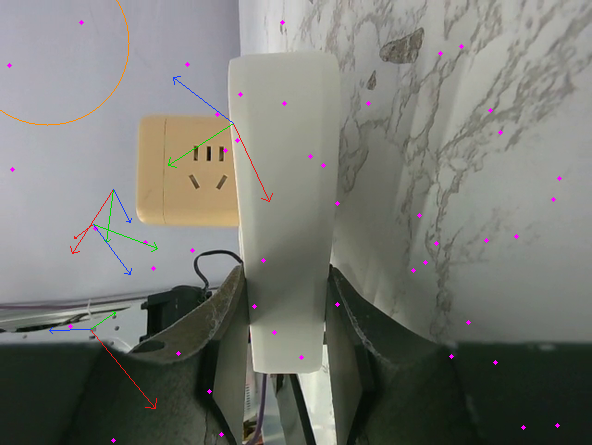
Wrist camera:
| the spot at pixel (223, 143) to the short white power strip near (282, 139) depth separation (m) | 0.09 |
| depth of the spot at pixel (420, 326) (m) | 0.12 |
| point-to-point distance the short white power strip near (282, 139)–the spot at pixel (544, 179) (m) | 0.06 |
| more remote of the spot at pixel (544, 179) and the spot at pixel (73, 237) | spot at pixel (73, 237) |
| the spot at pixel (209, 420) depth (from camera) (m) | 0.07 |
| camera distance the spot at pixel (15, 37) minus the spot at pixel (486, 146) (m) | 0.42 |
